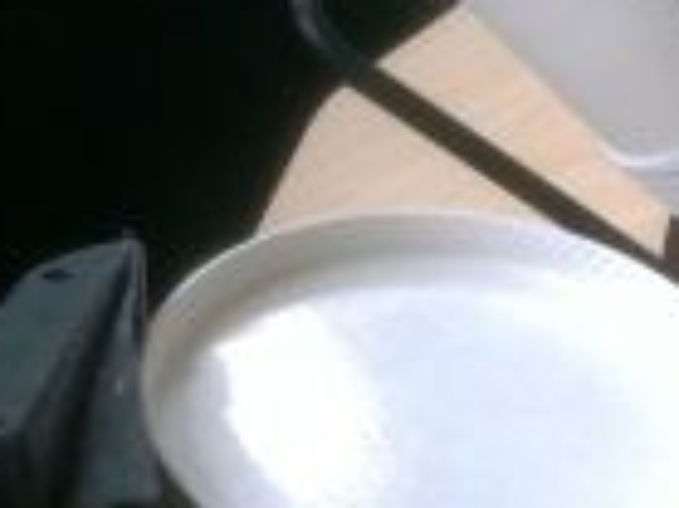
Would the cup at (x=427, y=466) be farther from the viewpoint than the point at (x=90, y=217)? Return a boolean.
false
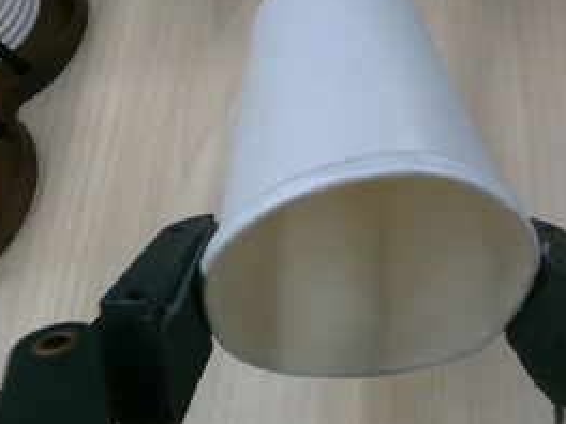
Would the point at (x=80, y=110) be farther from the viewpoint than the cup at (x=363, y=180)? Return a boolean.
true
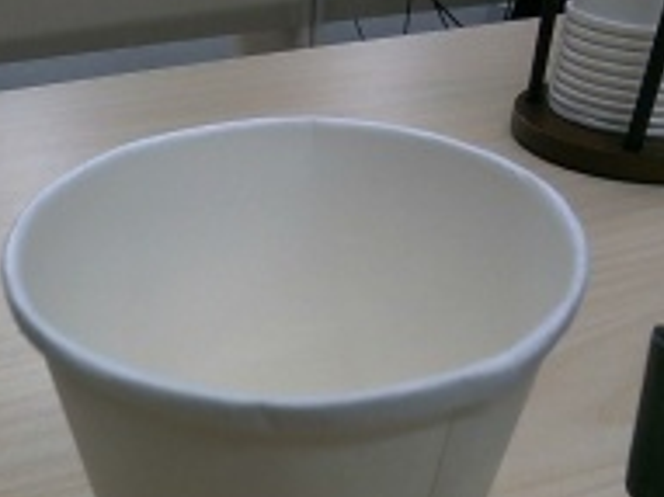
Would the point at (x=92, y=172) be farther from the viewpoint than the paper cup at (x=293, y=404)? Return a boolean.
true
